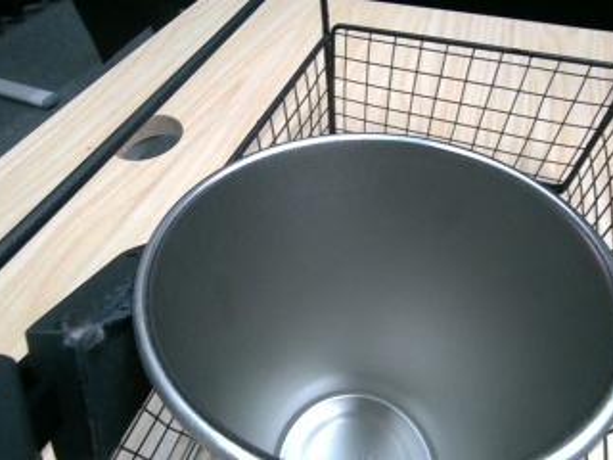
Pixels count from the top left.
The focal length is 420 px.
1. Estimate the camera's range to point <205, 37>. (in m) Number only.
0.386
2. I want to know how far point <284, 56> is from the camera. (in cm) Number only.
35.6
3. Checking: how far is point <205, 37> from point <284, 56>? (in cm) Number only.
8.5
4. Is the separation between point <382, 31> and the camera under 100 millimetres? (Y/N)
N
